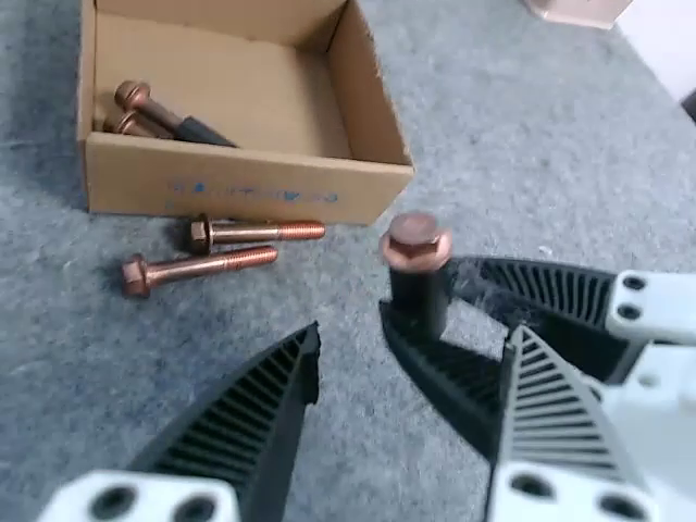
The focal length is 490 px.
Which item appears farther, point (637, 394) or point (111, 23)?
point (111, 23)

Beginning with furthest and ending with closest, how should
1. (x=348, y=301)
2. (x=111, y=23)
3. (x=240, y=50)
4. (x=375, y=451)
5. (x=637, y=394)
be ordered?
(x=240, y=50), (x=111, y=23), (x=348, y=301), (x=375, y=451), (x=637, y=394)

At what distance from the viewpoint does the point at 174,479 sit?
7.6 cm

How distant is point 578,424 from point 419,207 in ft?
0.793

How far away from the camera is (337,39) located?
0.322 meters

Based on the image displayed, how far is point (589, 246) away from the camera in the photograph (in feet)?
1.214

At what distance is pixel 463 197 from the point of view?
1.127 feet

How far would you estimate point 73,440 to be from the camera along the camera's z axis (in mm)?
183

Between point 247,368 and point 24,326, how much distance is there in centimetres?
13.6

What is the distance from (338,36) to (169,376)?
23.6 cm

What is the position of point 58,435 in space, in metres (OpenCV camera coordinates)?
(-0.107, 0.064, 0.182)

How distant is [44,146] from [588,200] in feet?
1.236

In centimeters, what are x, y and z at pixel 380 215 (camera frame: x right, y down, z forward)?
(2.0, -2.7, 29.1)

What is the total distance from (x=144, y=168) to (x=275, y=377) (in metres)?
0.136

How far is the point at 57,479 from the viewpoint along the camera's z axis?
175 mm

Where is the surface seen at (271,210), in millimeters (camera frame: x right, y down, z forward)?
(-40, -27, 258)

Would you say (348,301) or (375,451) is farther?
(348,301)

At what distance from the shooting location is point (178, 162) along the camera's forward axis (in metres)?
0.209

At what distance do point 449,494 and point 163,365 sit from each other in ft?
0.471

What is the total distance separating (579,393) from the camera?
96 mm

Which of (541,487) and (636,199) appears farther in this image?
(636,199)

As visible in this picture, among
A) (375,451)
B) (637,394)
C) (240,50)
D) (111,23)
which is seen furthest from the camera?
(240,50)

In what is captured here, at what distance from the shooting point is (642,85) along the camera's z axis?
554mm
